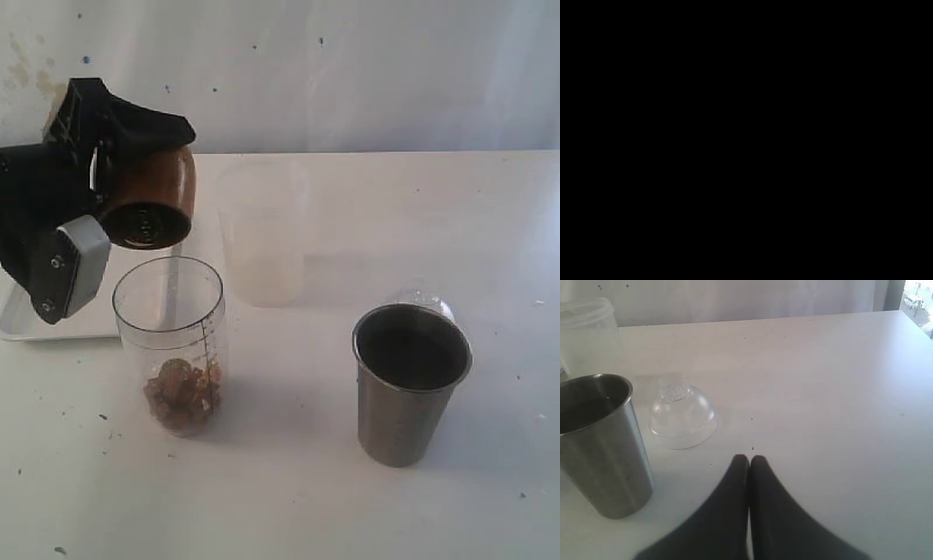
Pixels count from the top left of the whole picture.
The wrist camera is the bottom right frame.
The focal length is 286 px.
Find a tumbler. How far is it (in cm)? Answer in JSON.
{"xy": [601, 444], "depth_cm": 22.9}
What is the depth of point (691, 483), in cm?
32.6
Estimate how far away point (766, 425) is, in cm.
39.7
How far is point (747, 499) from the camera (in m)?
0.095
